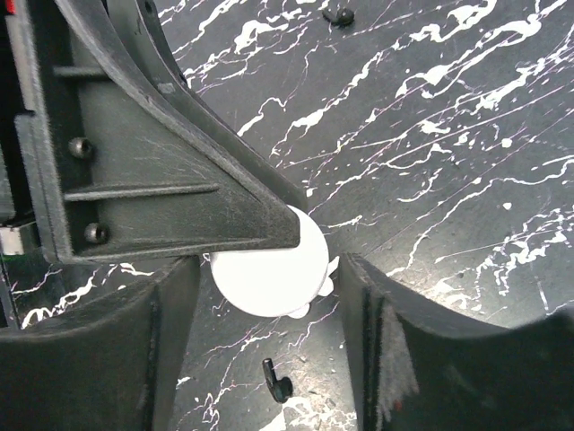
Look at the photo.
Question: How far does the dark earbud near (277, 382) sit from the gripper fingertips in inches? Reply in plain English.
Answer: It's 5.7 in.

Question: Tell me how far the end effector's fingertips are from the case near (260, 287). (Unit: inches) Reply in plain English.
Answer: approx 0.5 in

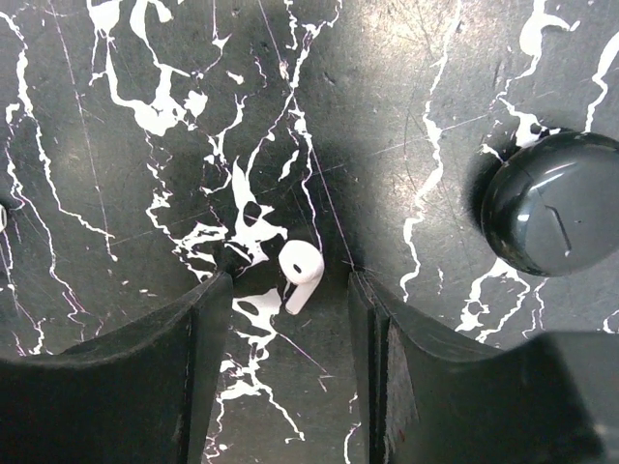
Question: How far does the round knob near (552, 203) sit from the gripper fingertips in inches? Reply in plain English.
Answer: It's 3.7 in.

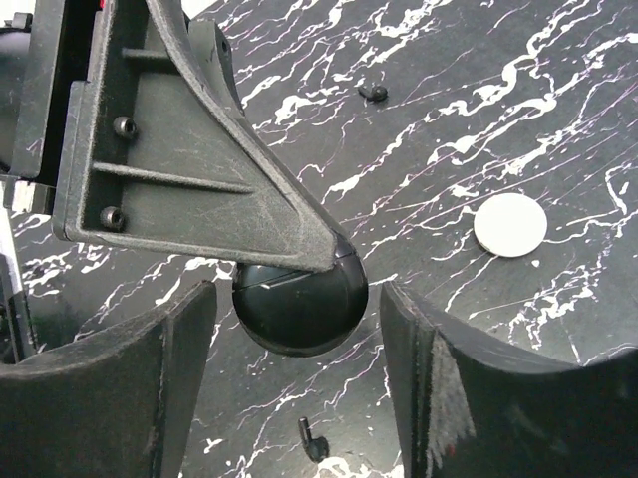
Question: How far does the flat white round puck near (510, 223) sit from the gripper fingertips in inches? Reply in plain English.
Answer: It's 8.2 in.

